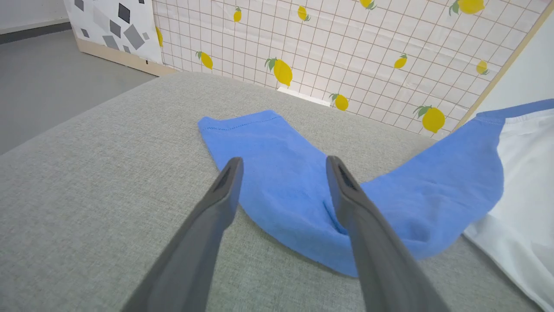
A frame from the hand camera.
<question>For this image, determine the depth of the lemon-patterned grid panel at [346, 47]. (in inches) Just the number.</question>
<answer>29</answer>
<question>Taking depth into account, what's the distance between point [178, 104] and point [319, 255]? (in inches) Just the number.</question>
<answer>10</answer>
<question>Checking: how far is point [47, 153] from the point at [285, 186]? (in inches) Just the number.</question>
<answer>9</answer>
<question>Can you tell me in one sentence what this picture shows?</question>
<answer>Two dark gripper fingers reach over a grey surface where a piece of blue and white fabric lies in front of a lemon-patterned panel.</answer>
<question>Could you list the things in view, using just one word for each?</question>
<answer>Gripper, fabric, table, panel, floor</answer>
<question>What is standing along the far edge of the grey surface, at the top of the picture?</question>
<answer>It is a white panel with a grid pattern and yellow lemons on it.</answer>
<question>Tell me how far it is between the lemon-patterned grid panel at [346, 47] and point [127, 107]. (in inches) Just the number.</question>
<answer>27</answer>
